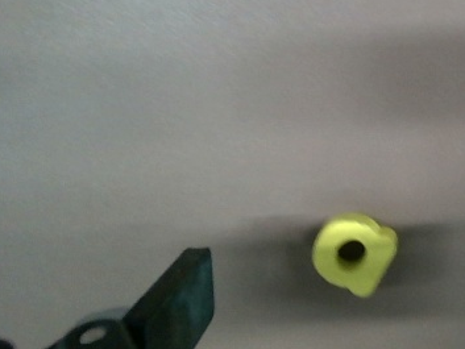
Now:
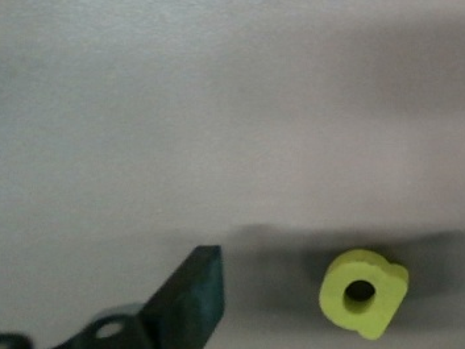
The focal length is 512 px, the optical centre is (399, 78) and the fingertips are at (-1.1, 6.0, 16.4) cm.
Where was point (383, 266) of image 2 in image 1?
[373, 227]
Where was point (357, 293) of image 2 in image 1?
[349, 254]
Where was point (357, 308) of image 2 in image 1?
[349, 267]
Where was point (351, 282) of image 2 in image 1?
[343, 242]
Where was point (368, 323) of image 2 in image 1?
[359, 281]
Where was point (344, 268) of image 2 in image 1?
[336, 228]
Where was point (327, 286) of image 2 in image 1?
[320, 245]
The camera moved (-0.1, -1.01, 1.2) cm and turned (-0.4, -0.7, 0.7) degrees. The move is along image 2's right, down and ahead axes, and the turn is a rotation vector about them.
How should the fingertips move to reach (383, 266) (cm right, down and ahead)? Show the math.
Same point in image 1: (373, 227)
Lens distortion: small
Corrected for the turn = (373, 227) rotated by (0.4, 0.7, -0.7) degrees = (381, 223)
Parallax in y = 223 - 266 = -43 px
Pixels from centre = 223 - 78 = 145 px
Depth = (focal length * move down - pixels from centre * move ahead) / parallax = (512 * (-1.01) - 145 * 1.2) / (-43) = (-517.12 - 174) / (-43) = -691.12 / (-43) = 16.1 cm
Right of the camera = (x - centre x) * depth / focal length = (383 - 399) * 16.1 / 512 = -0.5 cm
Down from the camera = (y - centre y) * depth / focal length = (266 - 78) * 16.1 / 512 = 5.9 cm
Offset = (right, down, depth) - fingertips = (-0.5, 5.9, 16.1) - (-1.1, 6.0, 16.4) = (0.6, -0.1, -0.3) cm
Between the fingers? yes
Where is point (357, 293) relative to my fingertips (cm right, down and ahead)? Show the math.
Same point in image 1: (349, 254)
Lens distortion: small
Corrected for the turn = (349, 254) rotated by (0.4, 0.7, -0.7) degrees = (358, 250)
Parallax in y = 250 - 293 = -43 px
Pixels from centre = 250 - 78 = 172 px
Depth = (focal length * move down - pixels from centre * move ahead) / parallax = (512 * (-1.01) - 172 * 1.2) / (-43) = (-517.12 - 206.4) / (-43) = -723.52 / (-43) = 16.8 cm
Right of the camera = (x - centre x) * depth / focal length = (357 - 399) * 16.8 / 512 = -1.4 cm
Down from the camera = (y - centre y) * depth / focal length = (293 - 78) * 16.8 / 512 = 7.1 cm
Offset = (right, down, depth) - fingertips = (-1.4, 7.1, 16.8) - (-1.1, 6.0, 16.4) = (-0.3, 1.1, 0.4) cm
Between the fingers? maybe
